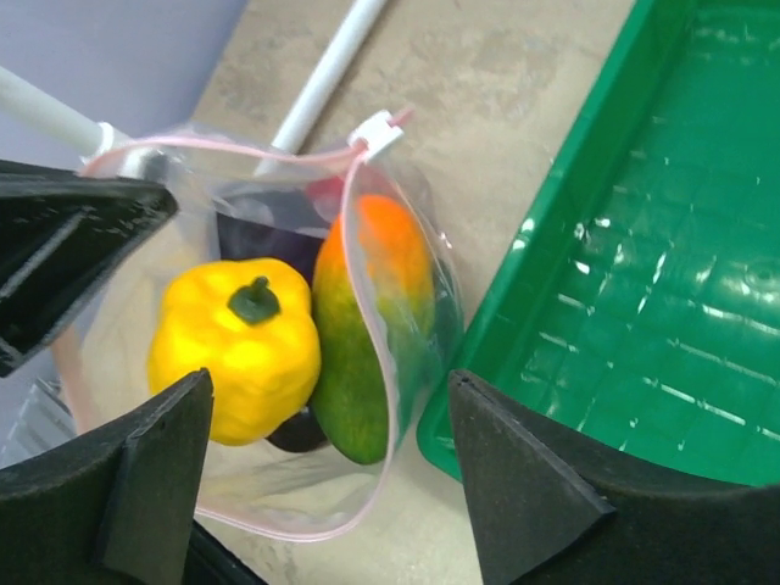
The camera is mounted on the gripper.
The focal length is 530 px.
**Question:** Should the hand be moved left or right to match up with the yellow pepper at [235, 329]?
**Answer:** Left for the yellow pepper at [235, 329].

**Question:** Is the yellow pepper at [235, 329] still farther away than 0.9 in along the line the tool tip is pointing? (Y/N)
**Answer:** Y

